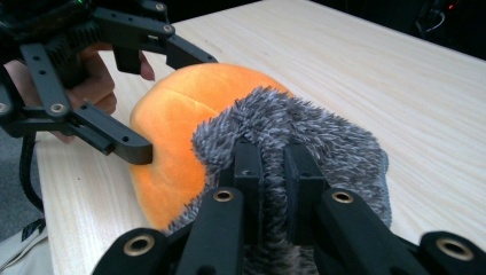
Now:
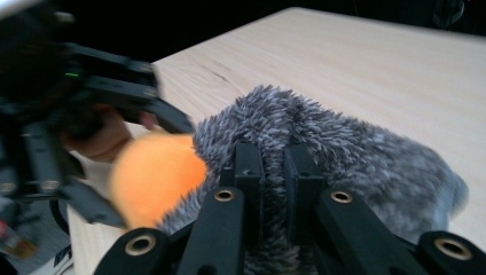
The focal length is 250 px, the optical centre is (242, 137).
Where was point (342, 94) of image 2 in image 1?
[332, 90]
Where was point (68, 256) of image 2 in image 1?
[38, 231]
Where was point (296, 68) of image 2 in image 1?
[289, 58]
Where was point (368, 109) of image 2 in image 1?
[356, 108]
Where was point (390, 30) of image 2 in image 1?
[382, 32]
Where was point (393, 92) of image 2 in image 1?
[381, 94]
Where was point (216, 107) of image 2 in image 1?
hidden
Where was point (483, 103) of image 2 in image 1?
[458, 114]
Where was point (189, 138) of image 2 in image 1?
moved
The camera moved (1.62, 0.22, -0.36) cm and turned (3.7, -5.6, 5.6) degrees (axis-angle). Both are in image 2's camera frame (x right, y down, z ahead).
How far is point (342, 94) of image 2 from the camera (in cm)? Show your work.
In image 1: (332, 90)
Lens distortion: small
With the camera's turn undone = (332, 90) rotated by (-3.7, 5.6, -5.6) degrees = (355, 95)
Shift in x = 355 - 342 = 13 px
Pixels from centre = 355 - 242 = 113 px
Depth = (focal length * move right - pixels from centre * move ahead) / shift = (250 * 1.62 - 113 * (-0.36)) / 13 = (405 - (-40.68)) / 13 = 445.68 / 13 = 34.3 cm
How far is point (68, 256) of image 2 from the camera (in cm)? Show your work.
In image 1: (38, 231)
Lens distortion: small
With the camera's turn undone = (38, 231) rotated by (-3.7, 5.6, -5.6) degrees = (81, 260)
Shift in x = 81 - 68 = 13 px
Pixels from centre = 81 - 242 = -161 px
Depth = (focal length * move right - pixels from centre * move ahead) / shift = (250 * 1.62 - (-161) * (-0.36)) / 13 = (405 - 57.96) / 13 = 347.04 / 13 = 26.7 cm
